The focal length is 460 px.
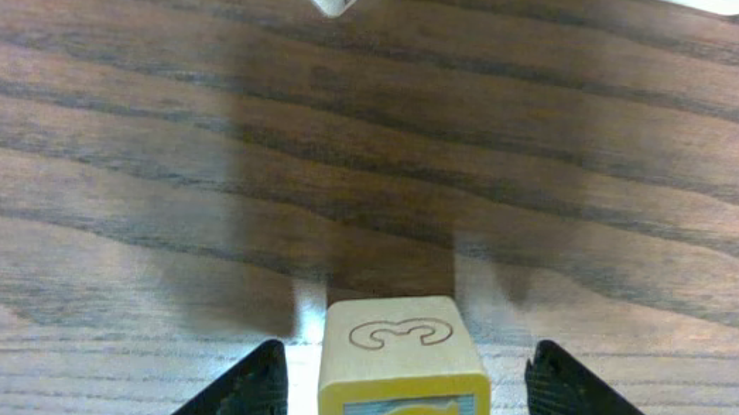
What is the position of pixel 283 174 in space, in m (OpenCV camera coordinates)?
(-0.018, -0.007, 0.098)

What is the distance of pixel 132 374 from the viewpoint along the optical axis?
0.11 meters

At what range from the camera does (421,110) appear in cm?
9.6

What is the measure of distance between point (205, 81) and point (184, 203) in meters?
0.03

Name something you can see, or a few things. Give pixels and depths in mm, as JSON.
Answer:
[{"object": "table", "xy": [161, 163], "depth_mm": 96}]

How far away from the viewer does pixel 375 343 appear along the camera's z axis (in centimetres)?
8.6

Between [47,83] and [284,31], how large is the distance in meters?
0.05

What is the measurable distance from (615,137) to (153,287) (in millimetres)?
107

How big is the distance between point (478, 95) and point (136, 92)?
0.225 feet

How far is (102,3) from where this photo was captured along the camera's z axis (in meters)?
0.09

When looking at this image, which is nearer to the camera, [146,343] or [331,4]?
[331,4]

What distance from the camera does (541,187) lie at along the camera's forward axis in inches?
3.94

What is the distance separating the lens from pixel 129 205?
0.322ft

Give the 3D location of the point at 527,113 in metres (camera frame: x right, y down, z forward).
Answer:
(0.034, -0.020, 0.096)

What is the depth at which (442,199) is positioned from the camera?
10.0cm

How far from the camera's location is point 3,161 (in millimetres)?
95

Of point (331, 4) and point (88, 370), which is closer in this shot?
point (331, 4)
